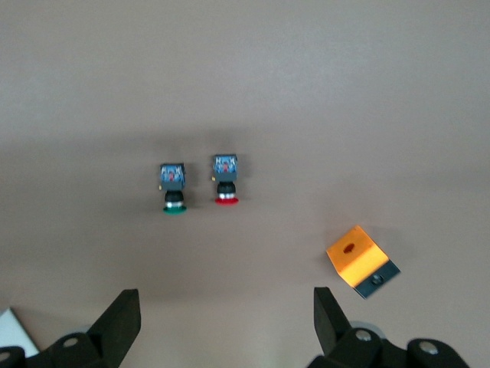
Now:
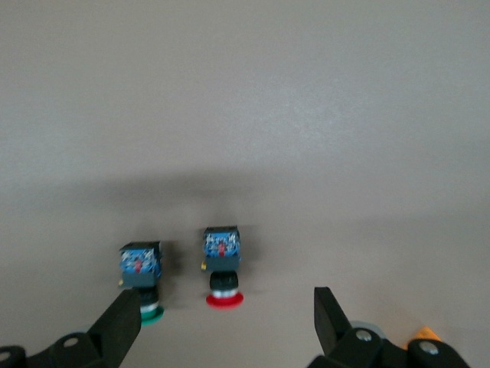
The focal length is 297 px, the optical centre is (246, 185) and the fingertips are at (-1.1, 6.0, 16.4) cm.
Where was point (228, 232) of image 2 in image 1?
[230, 156]
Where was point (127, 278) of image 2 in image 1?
[164, 185]
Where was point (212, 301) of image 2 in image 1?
[218, 200]
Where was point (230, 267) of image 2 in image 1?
[230, 179]
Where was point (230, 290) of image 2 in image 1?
[230, 194]
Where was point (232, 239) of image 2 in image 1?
[232, 161]
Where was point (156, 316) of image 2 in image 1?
[182, 209]
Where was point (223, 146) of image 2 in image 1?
[228, 99]
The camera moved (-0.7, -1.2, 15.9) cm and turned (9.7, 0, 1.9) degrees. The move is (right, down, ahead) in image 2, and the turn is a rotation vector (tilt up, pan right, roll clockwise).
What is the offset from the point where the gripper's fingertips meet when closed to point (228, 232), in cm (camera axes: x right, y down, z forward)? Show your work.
Match in image 1: (230, 156)
Lens distortion: small
Corrected for the turn = (230, 156) rotated by (-9.7, 0, -1.9) degrees = (230, 207)
Parallax in y = 207 - 232 = -25 px
Pixels from centre = 207 - 185 = 22 px
Depth = (focal length · move down - pixels from centre · move ahead) / parallax = (297 · (-1.2) - 22 · 15.9) / (-25) = (-356.4 - 349.8) / (-25) = -706.2 / (-25) = 28.2 cm
Right of the camera = (x - centre x) · depth / focal length = (228 - 246) · 28.2 / 297 = -1.7 cm
Down from the camera = (y - centre y) · depth / focal length = (232 - 185) · 28.2 / 297 = 4.5 cm
Offset = (right, down, depth) - fingertips = (-1.7, 4.5, 28.2) - (-1.1, 6.0, 16.4) = (-0.6, -1.5, 11.8) cm
Between the fingers? no
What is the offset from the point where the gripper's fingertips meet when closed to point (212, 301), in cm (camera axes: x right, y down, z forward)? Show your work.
Match in image 1: (218, 200)
Lens distortion: small
Corrected for the turn = (218, 200) rotated by (-9.7, 0, -1.9) degrees = (219, 252)
Parallax in y = 252 - 301 = -49 px
Pixels from centre = 252 - 185 = 67 px
Depth = (focal length · move down - pixels from centre · move ahead) / parallax = (297 · (-1.2) - 67 · 15.9) / (-49) = (-356.4 - 1065.3) / (-49) = -1421.7 / (-49) = 29.0 cm
Right of the camera = (x - centre x) · depth / focal length = (212 - 246) · 29.0 / 297 = -3.3 cm
Down from the camera = (y - centre y) · depth / focal length = (301 - 185) · 29.0 / 297 = 11.3 cm
Offset = (right, down, depth) - fingertips = (-3.3, 11.3, 29.0) - (-1.1, 6.0, 16.4) = (-2.2, 5.3, 12.6) cm
Between the fingers? no
